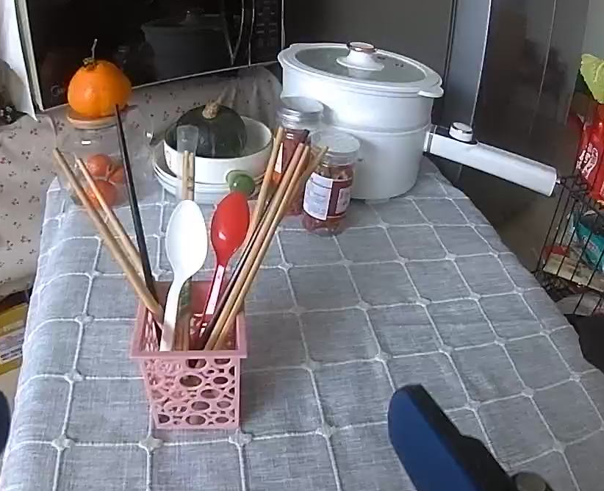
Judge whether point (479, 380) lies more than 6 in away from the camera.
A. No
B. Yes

B.

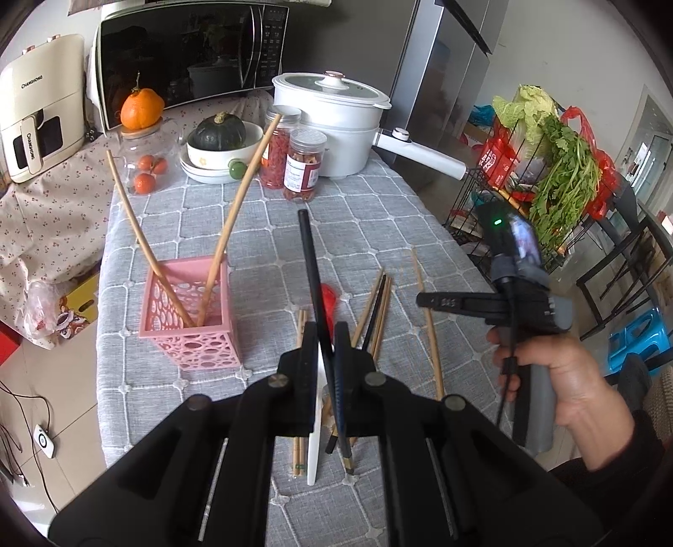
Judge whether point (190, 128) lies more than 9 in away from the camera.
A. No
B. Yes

B.

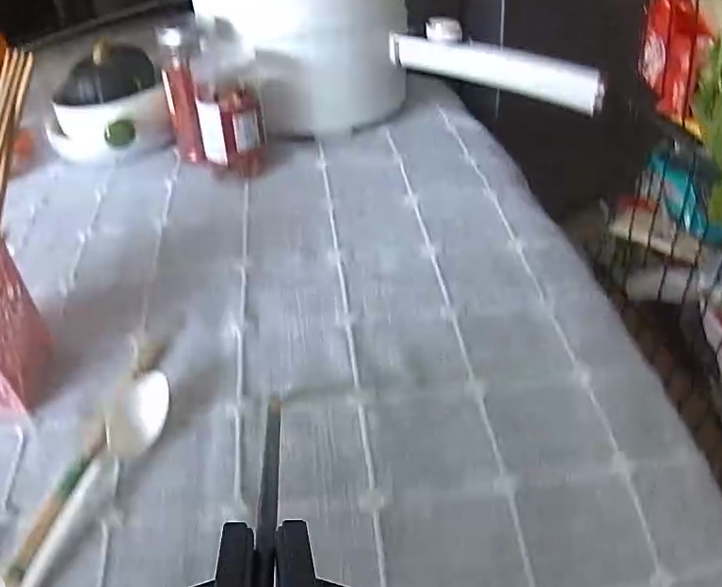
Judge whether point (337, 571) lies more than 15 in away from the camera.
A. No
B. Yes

A.

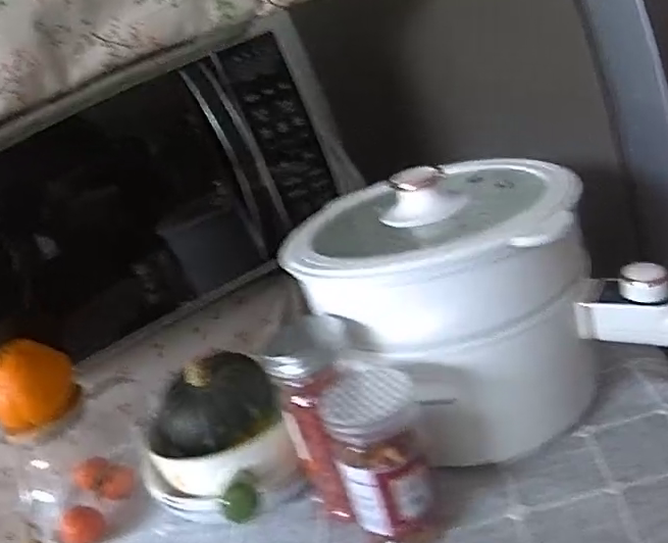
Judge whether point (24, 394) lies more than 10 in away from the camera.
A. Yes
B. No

A.

